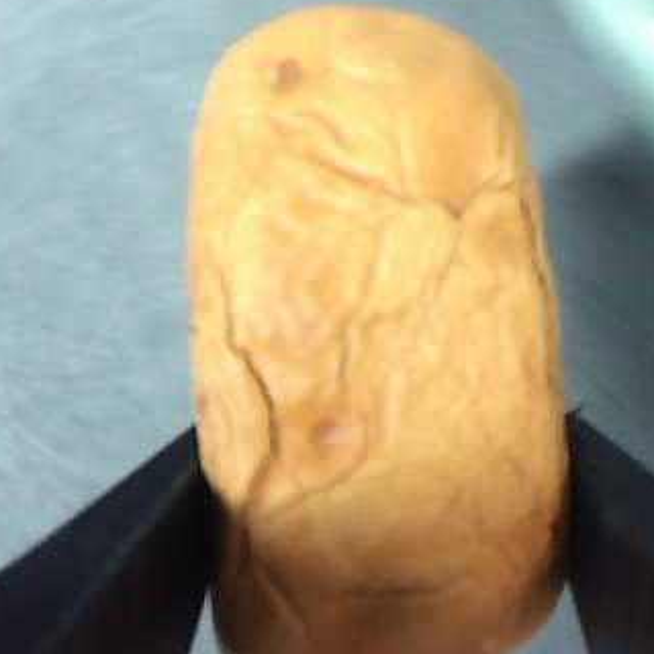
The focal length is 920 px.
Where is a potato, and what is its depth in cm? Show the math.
Position in the image: (375, 313)
Edges: (195, 368), (558, 340)
Size in pixels = √((558 - 195)² + (368 - 340)²) = 364 px
Physical size ≈ 4.2 cm
Depth = focal length · physical size / size in pixels = 920 · 4.2 / 364 = 10.6 cm
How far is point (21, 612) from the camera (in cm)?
7.7
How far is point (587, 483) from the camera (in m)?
0.101
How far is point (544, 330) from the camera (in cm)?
10.5
